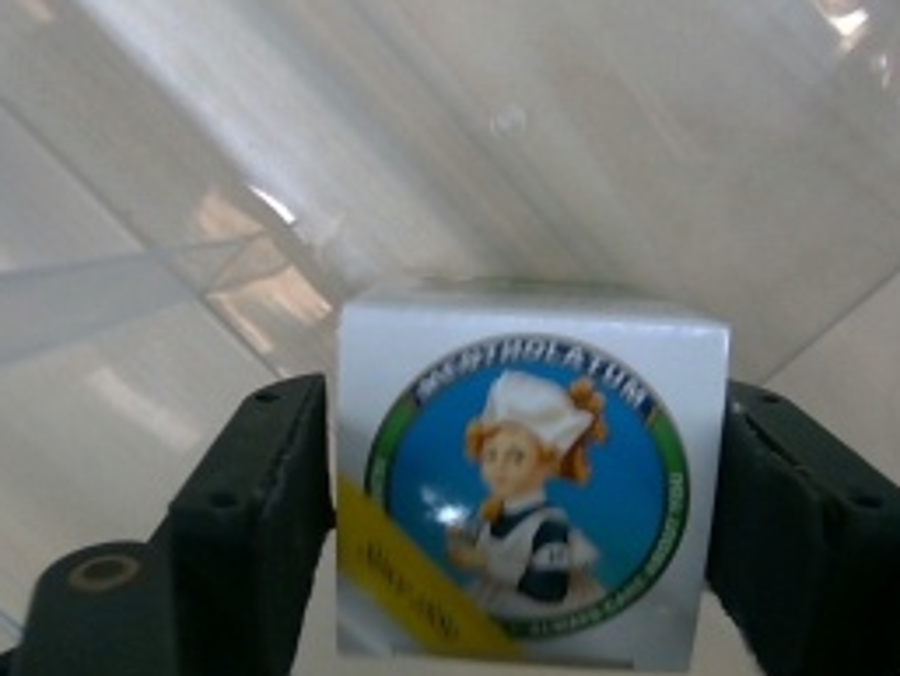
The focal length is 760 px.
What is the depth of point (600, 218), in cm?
14.8
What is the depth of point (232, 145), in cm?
14.7
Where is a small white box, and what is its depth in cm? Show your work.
Pixel: (527, 345)
Edges: (330, 465), (711, 489)
Size in the image = √((711 - 330)² + (489 - 465)²) = 382 px
Real size ≈ 3.8 cm
Distance from the camera = focal length · real size / size in the image = 760 · 3.8 / 382 = 7.6 cm
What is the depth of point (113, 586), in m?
0.065
